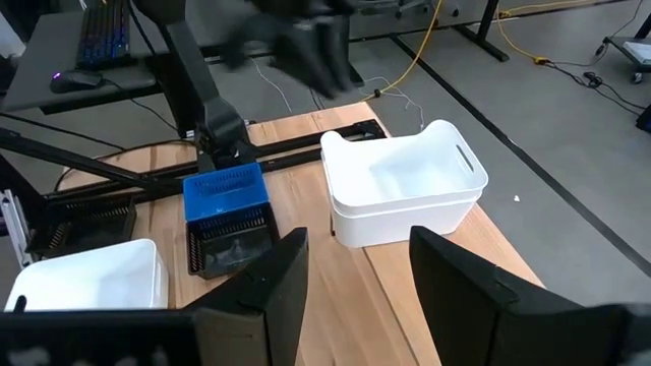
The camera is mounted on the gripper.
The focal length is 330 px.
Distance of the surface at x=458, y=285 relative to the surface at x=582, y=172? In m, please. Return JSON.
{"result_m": 2.455}
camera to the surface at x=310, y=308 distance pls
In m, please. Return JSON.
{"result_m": 0.552}
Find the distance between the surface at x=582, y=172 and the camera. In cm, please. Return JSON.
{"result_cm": 201.8}
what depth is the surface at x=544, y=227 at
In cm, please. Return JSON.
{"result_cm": 173.9}
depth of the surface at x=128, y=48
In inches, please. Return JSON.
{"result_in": 35.3}
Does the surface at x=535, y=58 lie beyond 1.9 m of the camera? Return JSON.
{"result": true}
